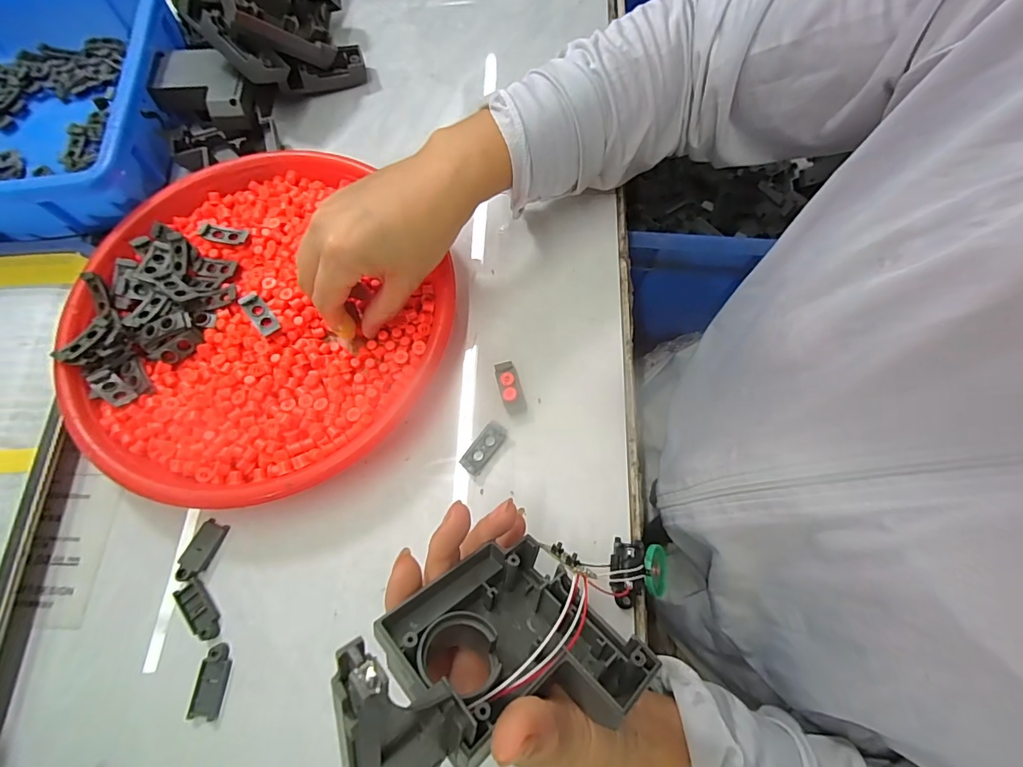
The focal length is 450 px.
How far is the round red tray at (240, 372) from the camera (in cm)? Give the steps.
Edges: (57, 328), (451, 328)
True size ~ 26.9 cm
Apparent size = 451 - 57 = 394 px
Depth = focal length * true size / apparent size = 450 * 26.9 / 394 = 30.7 cm
